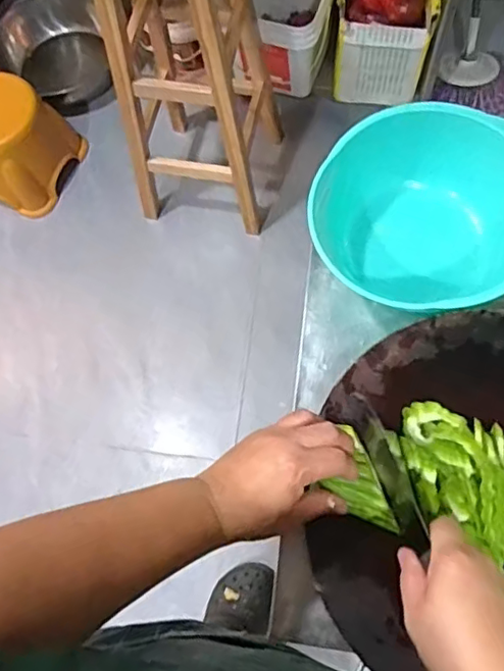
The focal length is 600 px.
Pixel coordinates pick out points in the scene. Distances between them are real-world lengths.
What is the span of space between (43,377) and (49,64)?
900mm

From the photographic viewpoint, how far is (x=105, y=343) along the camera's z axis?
1392mm

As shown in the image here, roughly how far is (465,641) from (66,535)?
0.808 feet

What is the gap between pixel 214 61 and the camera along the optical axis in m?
1.004

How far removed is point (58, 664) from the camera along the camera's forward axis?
0.262 metres

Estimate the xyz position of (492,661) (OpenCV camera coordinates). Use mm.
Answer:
(140, 190, 360)

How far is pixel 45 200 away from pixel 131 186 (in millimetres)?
214

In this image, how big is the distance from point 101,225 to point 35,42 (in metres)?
0.563

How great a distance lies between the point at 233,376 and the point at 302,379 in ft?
2.431

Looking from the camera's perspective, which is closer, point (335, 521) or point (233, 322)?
point (335, 521)

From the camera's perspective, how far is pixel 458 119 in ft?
1.851

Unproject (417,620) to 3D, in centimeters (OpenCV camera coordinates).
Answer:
(10.6, 18.1, 39.3)

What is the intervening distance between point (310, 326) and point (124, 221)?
3.224 feet

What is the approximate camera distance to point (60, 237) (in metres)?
1.480

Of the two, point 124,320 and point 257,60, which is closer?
point 257,60

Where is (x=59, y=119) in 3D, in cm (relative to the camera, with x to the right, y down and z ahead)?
(-47.3, -53.0, 145.6)

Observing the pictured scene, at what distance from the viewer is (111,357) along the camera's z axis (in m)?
1.377

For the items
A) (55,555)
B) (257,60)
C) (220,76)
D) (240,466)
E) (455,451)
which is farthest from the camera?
(257,60)

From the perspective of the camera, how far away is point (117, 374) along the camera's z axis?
136.0cm

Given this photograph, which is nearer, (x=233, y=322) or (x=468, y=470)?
(x=468, y=470)

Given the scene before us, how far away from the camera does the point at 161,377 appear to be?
134.8cm

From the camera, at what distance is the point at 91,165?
5.044 ft

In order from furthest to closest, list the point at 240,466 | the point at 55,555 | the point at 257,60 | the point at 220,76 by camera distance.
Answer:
the point at 257,60
the point at 220,76
the point at 240,466
the point at 55,555
